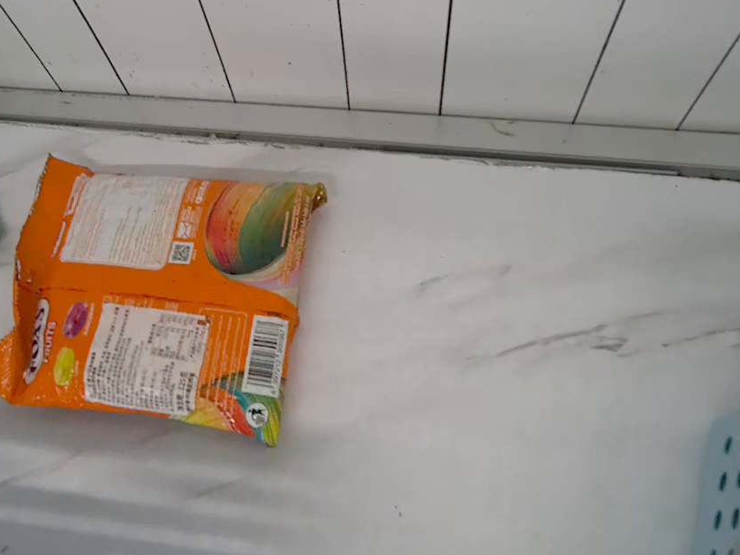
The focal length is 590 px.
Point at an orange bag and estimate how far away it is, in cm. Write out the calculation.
Location: (156, 315)
Opposite edges: (133, 412), (171, 178)
Size in the image = √((171 − 133)² + (412 − 178)²) = 237 px
Real size ≈ 12.1 cm
Depth = focal length × real size / size in the image = 590 × 12.1 / 237 = 30.1 cm
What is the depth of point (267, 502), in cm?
28.4
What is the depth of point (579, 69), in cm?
31.3
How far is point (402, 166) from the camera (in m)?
0.34
